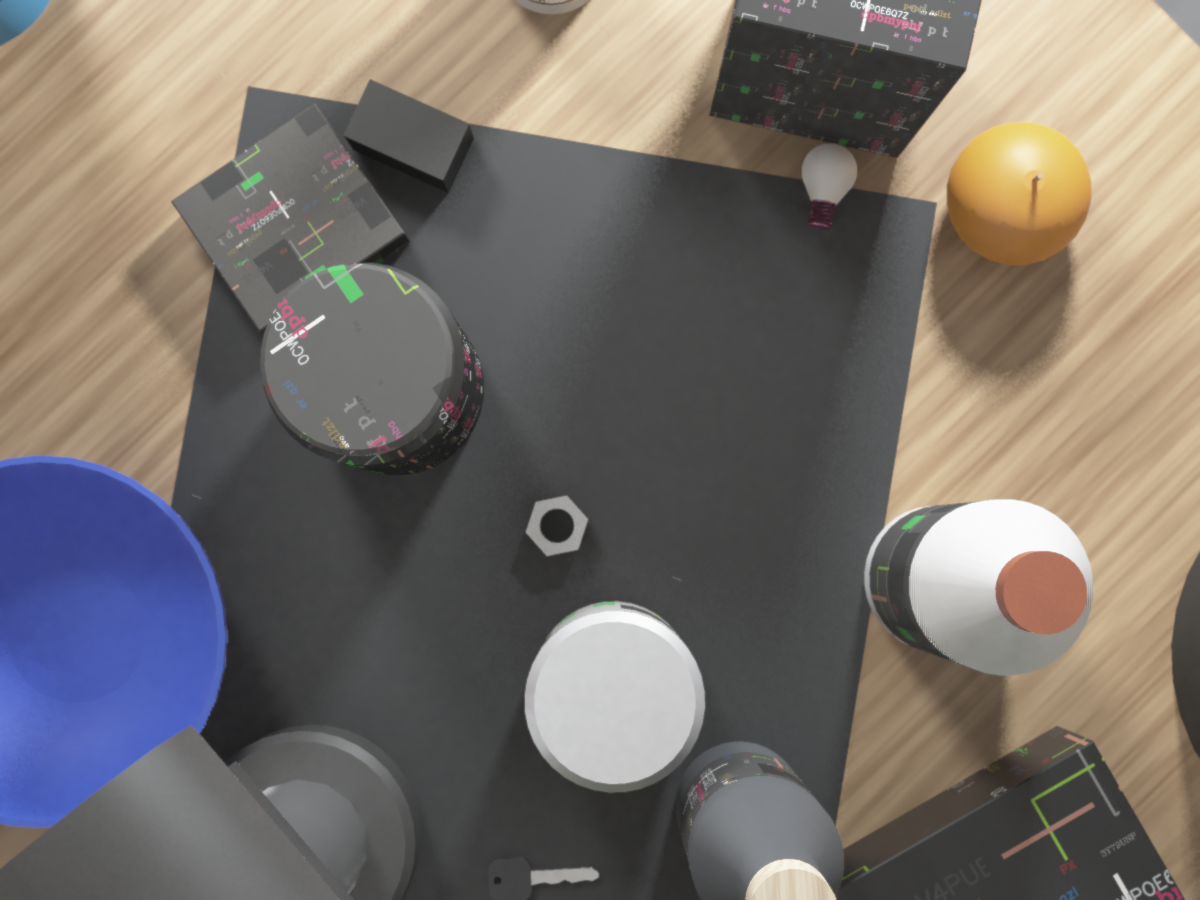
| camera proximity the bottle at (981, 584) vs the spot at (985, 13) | bottle at (981, 584) |
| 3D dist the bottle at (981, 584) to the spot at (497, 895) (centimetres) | 29.5 |
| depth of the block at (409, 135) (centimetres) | 79.4 |
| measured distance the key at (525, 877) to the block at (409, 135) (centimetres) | 34.9 |
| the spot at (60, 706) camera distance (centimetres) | 80.7 |
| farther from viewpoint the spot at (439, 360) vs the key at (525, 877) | key at (525, 877) |
